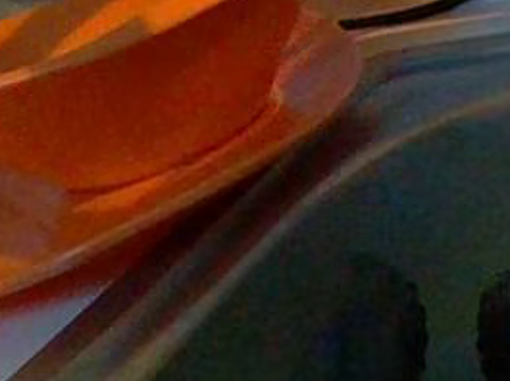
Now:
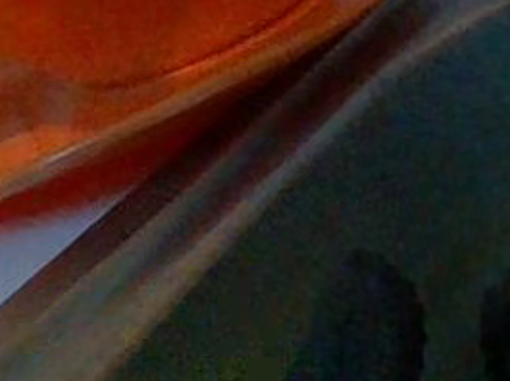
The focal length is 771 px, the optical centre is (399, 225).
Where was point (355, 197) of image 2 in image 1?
[289, 305]
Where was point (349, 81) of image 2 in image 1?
[282, 205]
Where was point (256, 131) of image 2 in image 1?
[202, 250]
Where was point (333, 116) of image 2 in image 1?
[269, 235]
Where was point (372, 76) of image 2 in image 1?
[302, 199]
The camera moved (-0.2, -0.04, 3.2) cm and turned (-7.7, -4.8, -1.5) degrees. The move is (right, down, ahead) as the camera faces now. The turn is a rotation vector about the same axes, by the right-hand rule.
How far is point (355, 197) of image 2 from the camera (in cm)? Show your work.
Match in image 1: (289, 305)
Lens distortion: small
Corrected for the turn = (289, 305) rotated by (7.7, 4.8, 1.5) degrees = (354, 199)
Parallax in y = 199 - 197 = 2 px, too small to triangulate
Depth by eye ~ 20.2 cm
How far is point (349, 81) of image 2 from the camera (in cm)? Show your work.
Match in image 1: (282, 205)
Lens distortion: small
Corrected for the turn = (282, 205) rotated by (7.7, 4.8, 1.5) degrees = (348, 99)
Parallax in y = 99 - 81 = 18 px
Pixels from centre = 99 - 225 = -126 px
Depth = (focal length * move down - pixels from centre * move ahead) / parallax = (771 * (-0.04) - (-126) * 3.2) / 18 = (-30.84 - (-403.2)) / 18 = 372.36 / 18 = 20.7 cm
